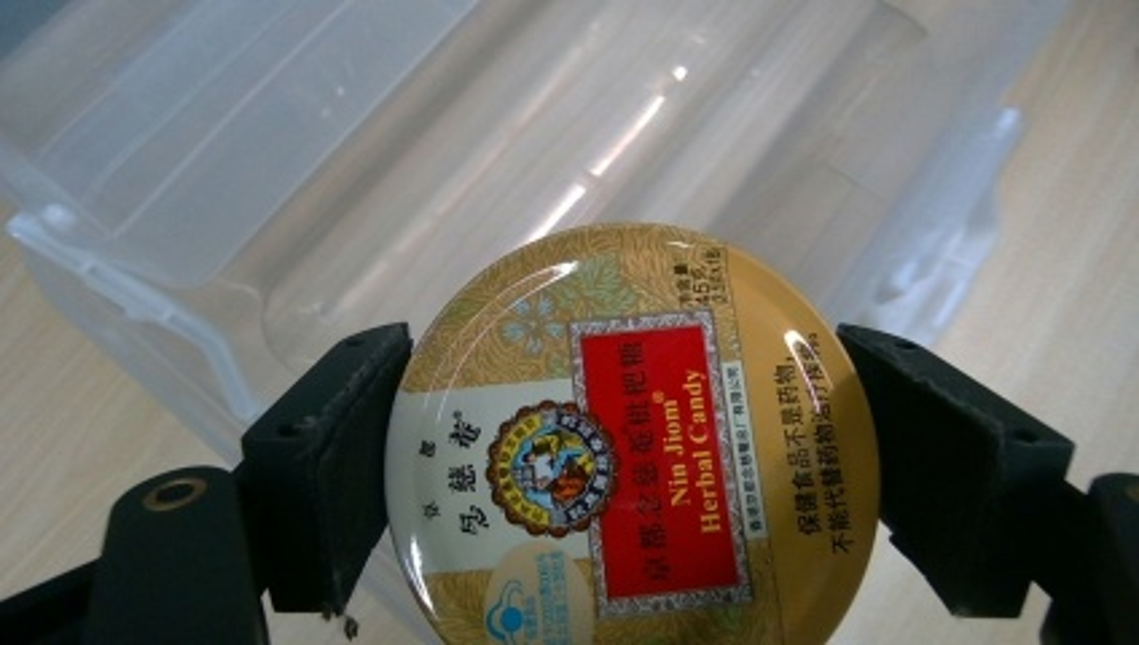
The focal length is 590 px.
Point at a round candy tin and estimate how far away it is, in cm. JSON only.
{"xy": [635, 452], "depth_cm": 7.7}
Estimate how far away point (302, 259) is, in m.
0.252
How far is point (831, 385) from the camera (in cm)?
7.9
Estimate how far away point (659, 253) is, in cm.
8.2
